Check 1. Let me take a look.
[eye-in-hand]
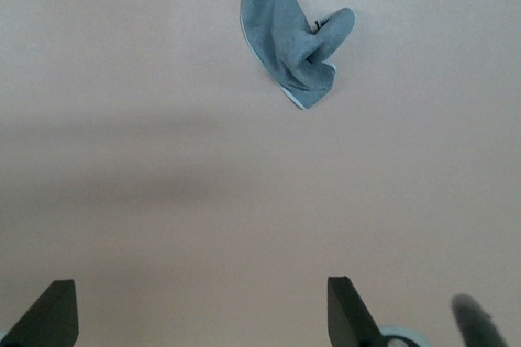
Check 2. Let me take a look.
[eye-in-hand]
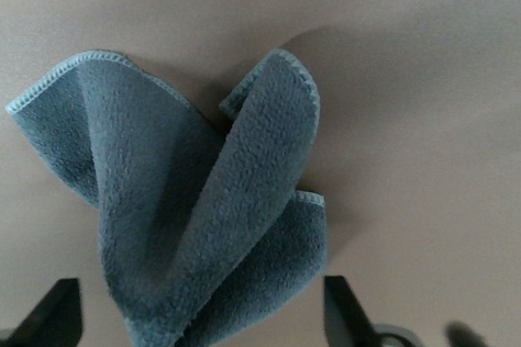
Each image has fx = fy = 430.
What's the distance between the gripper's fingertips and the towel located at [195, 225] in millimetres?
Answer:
around 24 mm
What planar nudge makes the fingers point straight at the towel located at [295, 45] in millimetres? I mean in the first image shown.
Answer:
right by 92 mm, then up by 118 mm
